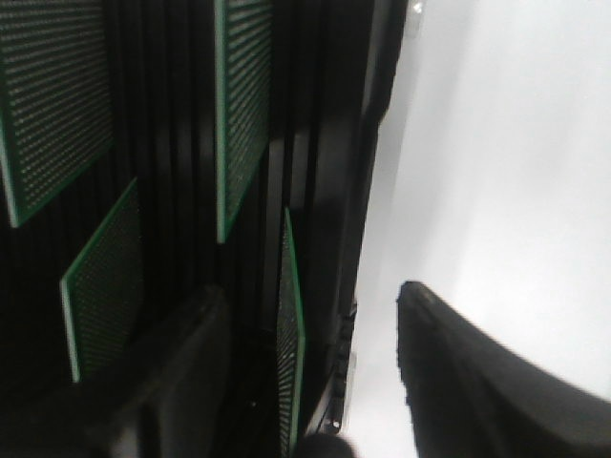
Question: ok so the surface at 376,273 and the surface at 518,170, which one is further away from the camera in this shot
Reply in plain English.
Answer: The surface at 376,273 is more distant.

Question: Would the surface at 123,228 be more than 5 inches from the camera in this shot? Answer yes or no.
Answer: yes

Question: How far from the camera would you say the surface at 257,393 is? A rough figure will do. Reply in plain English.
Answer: About 7 inches.

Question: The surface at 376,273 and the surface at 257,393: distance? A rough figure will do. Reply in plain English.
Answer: roughly 3 inches

